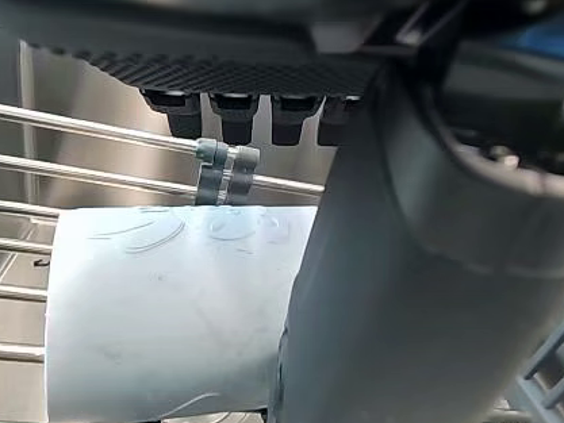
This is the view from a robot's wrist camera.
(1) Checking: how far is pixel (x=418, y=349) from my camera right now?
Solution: around 6.3 centimeters
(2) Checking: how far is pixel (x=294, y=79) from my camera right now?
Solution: around 6.7 centimeters
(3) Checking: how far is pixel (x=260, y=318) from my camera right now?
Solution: around 12.7 centimeters
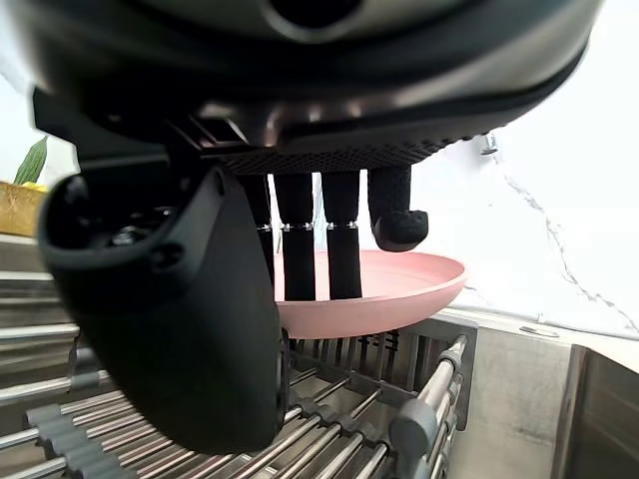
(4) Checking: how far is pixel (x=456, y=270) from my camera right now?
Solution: around 19.2 centimeters
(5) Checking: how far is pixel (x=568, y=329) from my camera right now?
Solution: around 34.6 centimeters
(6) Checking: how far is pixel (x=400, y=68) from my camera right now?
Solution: around 4.2 centimeters
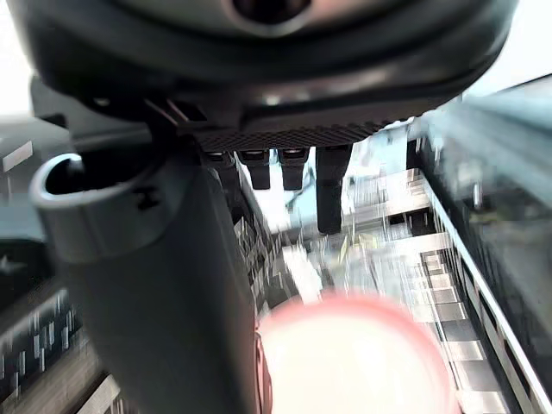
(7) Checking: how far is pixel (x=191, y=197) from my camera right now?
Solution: around 5.2 centimeters
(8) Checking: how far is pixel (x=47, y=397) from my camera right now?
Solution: around 19.9 centimeters
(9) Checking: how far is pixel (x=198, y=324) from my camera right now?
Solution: around 5.6 centimeters
